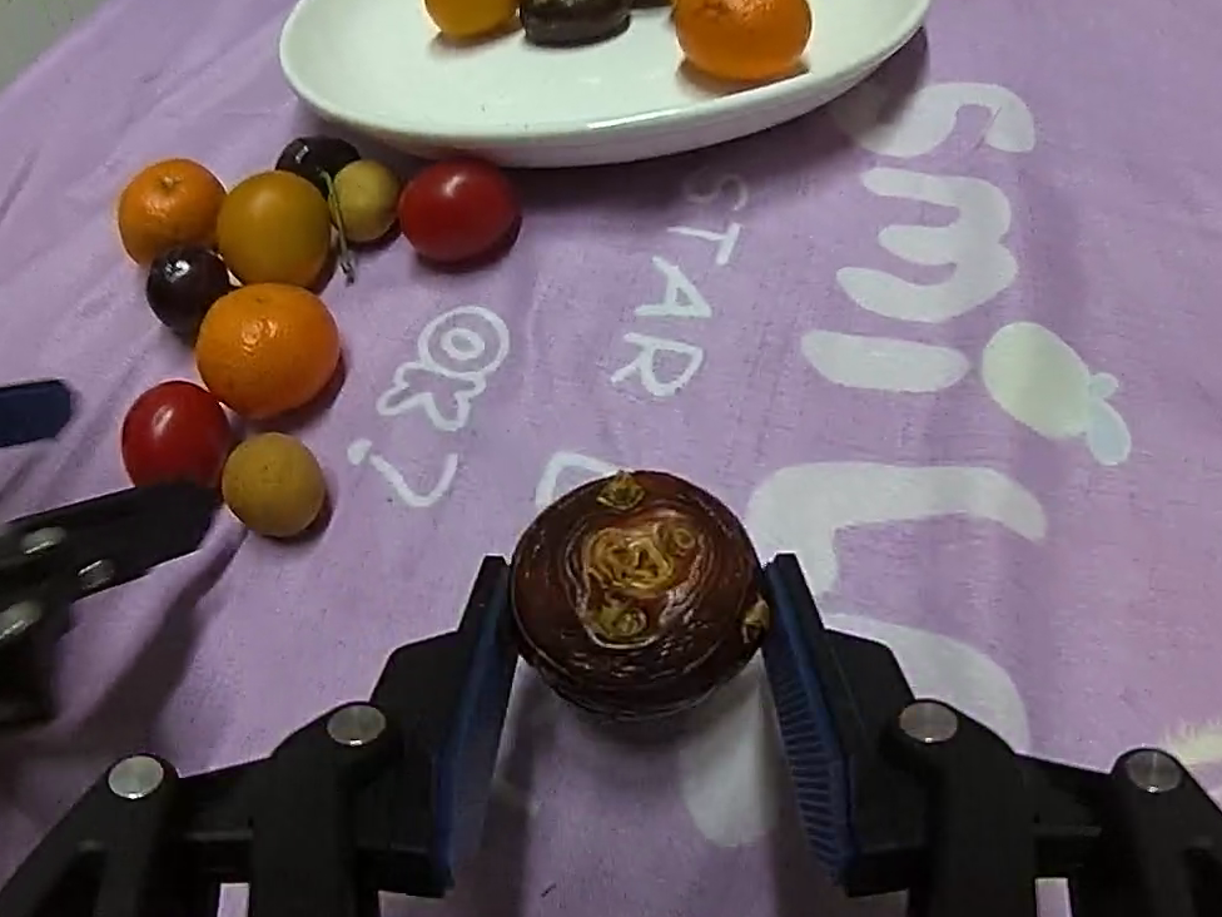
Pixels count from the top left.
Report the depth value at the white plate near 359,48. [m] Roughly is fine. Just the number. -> 0.28
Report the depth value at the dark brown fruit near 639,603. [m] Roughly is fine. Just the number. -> 0.11
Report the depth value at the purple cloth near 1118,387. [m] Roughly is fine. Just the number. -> 0.16
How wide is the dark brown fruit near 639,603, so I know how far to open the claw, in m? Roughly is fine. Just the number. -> 0.04
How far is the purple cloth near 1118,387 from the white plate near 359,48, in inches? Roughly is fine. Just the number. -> 12
